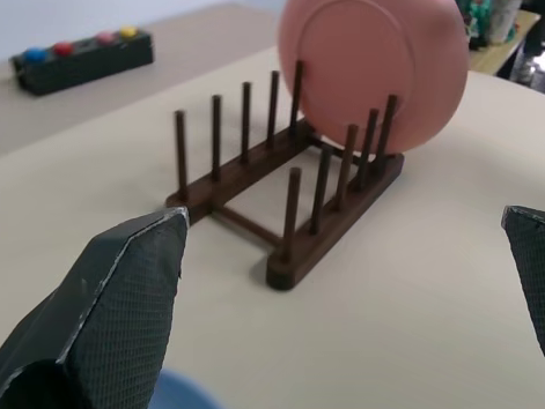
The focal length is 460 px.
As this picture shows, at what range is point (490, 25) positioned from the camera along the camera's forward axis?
1163mm

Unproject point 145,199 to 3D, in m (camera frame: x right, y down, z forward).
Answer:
(-0.108, -0.005, 0.397)

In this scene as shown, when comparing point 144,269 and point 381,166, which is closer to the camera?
point 144,269

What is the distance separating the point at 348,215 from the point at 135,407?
308mm

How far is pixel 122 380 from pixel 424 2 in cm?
35.3

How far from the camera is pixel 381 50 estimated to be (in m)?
0.37

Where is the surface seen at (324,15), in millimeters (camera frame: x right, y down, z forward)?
(46, -166, 389)

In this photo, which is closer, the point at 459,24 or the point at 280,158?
the point at 459,24

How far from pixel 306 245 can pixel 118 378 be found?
0.887ft

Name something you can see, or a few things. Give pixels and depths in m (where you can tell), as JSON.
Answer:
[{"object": "pink plate", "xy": [380, 54], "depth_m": 0.374}, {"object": "wooden dish rack", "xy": [281, 194]}]

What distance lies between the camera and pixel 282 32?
423mm

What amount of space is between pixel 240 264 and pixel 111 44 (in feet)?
1.30

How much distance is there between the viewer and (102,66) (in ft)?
1.94

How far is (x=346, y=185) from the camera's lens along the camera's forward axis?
37.2cm

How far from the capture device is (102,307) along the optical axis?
66mm

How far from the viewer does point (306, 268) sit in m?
0.33

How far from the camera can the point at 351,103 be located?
1.357ft

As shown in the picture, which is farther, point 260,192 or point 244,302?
point 260,192
